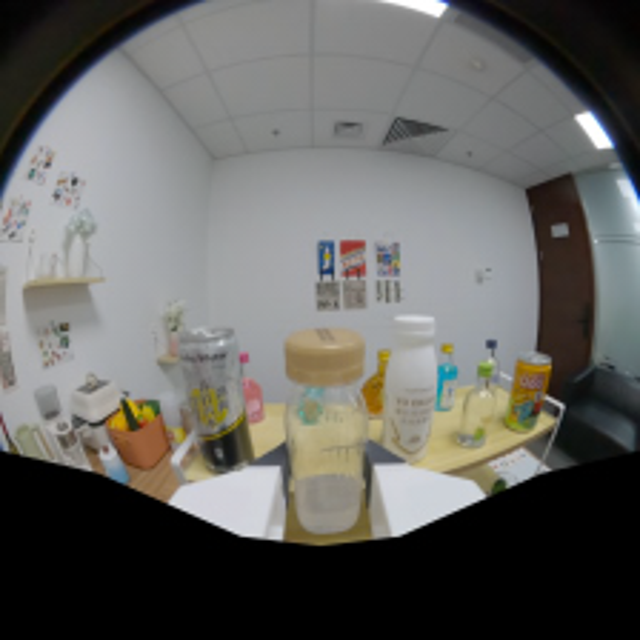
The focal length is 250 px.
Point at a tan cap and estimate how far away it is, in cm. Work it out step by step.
Location: (312, 355)
Endpoints: (287, 357), (364, 357)
Span in the image = 364 - 287 = 77 px
Real span: about 2.9 cm
Depth = focal length * real span / span in the image = 250 * 2.9 / 77 = 9.4 cm
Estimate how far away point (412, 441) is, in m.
0.207
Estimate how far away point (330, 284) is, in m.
2.016
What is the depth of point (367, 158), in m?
1.890
